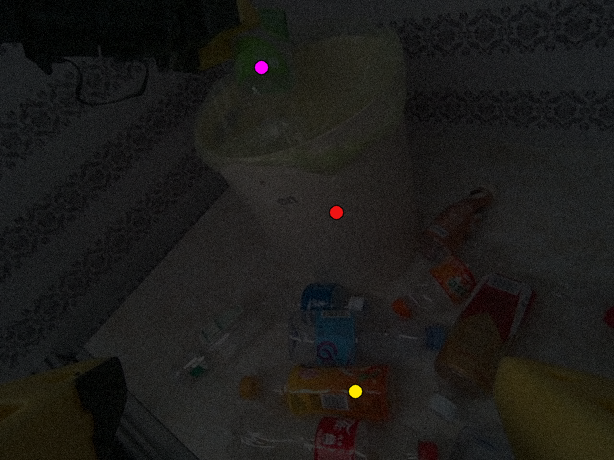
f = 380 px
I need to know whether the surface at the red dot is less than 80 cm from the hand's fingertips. Yes
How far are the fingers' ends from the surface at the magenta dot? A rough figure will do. Around 37 cm to the surface at the magenta dot.
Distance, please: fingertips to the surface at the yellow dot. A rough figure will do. About 37 cm.
